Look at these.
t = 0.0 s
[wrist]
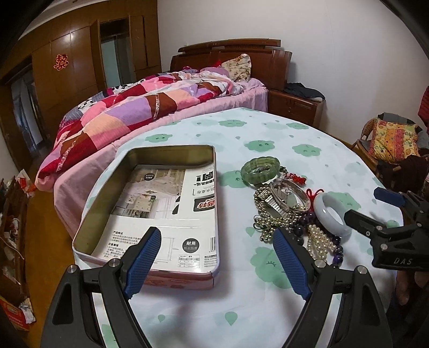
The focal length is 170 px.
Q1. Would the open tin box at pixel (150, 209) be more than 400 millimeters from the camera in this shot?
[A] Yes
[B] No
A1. B

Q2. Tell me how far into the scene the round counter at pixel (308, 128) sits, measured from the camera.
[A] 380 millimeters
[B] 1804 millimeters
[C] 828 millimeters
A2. A

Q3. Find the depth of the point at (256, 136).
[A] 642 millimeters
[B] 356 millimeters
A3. B

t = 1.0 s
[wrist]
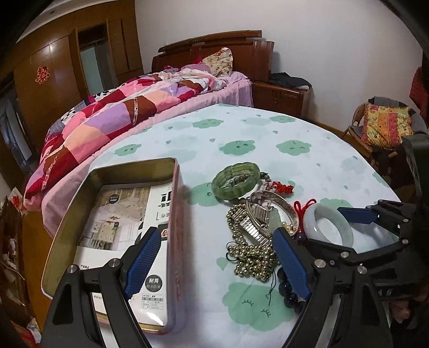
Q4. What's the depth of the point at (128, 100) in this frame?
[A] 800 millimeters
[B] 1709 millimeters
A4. A

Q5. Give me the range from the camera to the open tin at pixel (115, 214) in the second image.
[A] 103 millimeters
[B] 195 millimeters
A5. B

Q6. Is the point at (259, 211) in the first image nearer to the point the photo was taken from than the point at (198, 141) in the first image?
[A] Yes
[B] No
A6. A

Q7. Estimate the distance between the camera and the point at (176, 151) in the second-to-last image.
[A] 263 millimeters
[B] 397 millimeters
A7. A

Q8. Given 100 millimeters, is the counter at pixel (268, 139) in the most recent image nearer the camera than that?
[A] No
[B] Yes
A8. A

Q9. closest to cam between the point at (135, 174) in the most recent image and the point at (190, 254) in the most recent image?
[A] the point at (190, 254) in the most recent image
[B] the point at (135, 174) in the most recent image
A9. A

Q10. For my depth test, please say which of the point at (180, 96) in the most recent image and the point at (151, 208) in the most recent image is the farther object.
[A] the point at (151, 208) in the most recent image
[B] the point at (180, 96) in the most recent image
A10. B

